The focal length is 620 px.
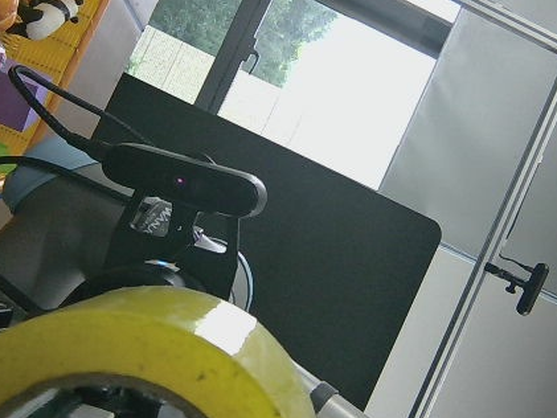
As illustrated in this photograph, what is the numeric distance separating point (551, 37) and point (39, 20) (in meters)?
1.107

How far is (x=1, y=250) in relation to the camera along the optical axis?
1.209ft

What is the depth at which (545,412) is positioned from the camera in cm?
255.2

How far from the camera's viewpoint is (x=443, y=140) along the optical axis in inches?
99.67

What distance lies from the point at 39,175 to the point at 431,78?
233.0cm

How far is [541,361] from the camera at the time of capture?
2.548 meters

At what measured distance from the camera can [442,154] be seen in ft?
8.304

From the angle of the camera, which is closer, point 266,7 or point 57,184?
point 57,184

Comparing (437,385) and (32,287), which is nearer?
(32,287)

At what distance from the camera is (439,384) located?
1.343m

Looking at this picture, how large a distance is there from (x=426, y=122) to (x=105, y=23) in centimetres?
173.4

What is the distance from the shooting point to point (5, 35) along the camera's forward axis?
71.7cm

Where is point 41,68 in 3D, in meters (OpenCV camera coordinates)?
(-0.303, -0.180, 0.778)

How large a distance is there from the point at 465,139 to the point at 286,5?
996 millimetres

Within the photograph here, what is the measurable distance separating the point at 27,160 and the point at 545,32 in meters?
1.262

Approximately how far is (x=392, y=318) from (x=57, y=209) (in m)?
2.078

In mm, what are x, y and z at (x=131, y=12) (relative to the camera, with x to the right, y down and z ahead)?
(-288, -385, 1186)

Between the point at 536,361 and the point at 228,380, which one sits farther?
the point at 536,361

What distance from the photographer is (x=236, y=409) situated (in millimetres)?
171

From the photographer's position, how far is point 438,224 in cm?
236.9

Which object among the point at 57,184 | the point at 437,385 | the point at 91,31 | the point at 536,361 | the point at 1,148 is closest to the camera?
the point at 57,184

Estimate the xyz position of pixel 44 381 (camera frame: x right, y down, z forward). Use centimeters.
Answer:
(-6.5, 4.8, 17.4)

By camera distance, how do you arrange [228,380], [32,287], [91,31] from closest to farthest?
[228,380], [32,287], [91,31]
